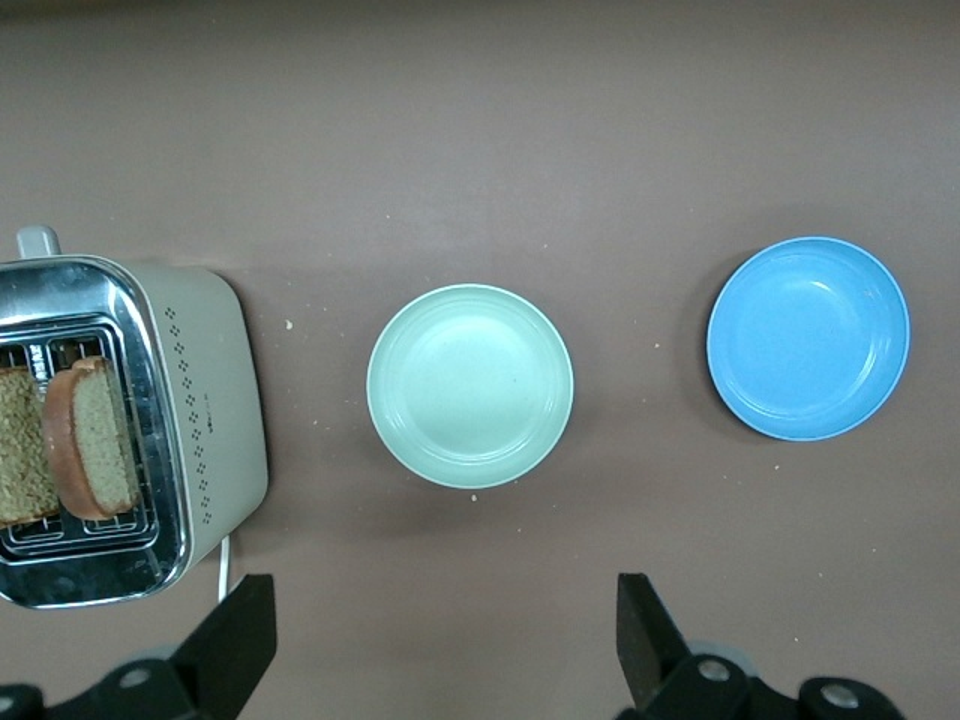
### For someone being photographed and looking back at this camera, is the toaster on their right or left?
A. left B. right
B.

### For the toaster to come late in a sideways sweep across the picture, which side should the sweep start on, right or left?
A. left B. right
B.

